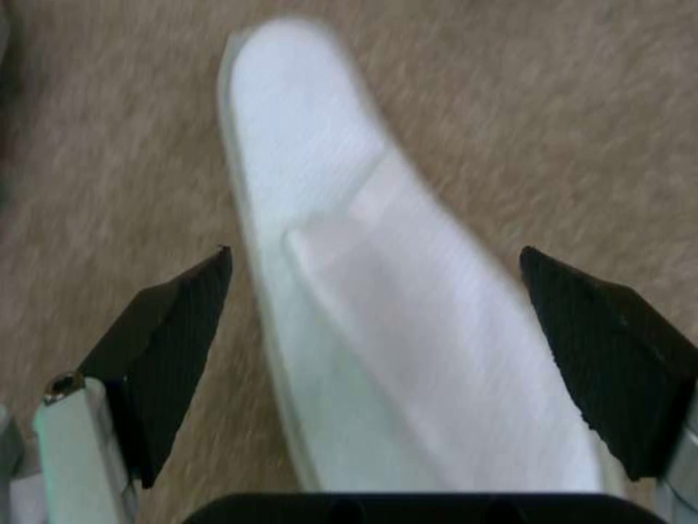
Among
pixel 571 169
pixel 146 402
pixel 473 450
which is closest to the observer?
pixel 146 402

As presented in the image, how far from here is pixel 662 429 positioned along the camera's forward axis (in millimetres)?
71

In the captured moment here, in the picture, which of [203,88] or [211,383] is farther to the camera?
[203,88]

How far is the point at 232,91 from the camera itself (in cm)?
23.2

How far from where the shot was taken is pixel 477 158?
20.2 cm

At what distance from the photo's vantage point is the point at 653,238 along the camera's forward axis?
0.575 ft

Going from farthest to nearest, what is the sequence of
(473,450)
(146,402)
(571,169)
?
1. (571,169)
2. (473,450)
3. (146,402)

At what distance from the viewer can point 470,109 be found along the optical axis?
216 mm

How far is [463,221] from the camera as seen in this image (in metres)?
0.19

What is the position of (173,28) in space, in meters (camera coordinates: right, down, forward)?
(-0.131, -0.132, 0.263)

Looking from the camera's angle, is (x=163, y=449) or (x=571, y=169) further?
(x=571, y=169)

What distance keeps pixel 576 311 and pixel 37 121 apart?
31.5 centimetres

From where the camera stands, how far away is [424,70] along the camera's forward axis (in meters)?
0.23

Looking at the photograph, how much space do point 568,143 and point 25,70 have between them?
1.199 feet

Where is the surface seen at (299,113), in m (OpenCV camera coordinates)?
(-0.030, -0.070, 0.219)

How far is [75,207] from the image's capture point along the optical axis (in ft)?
0.68

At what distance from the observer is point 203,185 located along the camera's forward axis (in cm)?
20.9

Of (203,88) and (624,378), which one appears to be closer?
(624,378)

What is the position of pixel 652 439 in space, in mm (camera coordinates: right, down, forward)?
(63, 27, 73)

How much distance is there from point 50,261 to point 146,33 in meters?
0.14

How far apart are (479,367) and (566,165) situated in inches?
4.08

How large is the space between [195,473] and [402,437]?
0.297 feet

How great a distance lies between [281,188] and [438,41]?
0.13 metres
